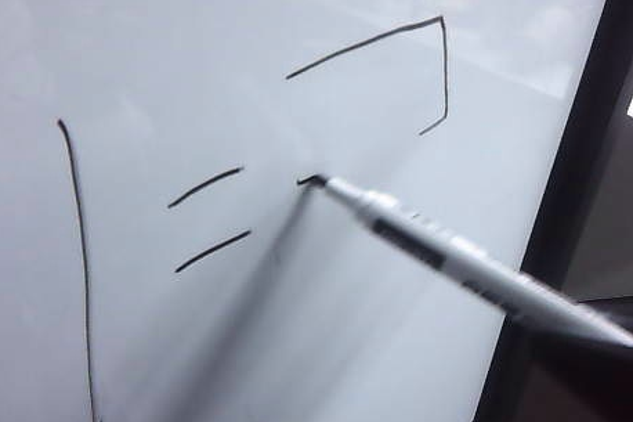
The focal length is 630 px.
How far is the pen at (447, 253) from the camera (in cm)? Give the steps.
Actual size ≈ 11.8 cm
Edges: (311, 177), (602, 341)
Size in pixels = √((602 - 311)² + (341 - 177)²) = 334 px
Distance from the camera = focal length · actual size / size in pixels = 630 · 11.8 / 334 = 22.3 cm
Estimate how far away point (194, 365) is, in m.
0.25
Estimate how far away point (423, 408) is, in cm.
44.0
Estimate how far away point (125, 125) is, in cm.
17.8
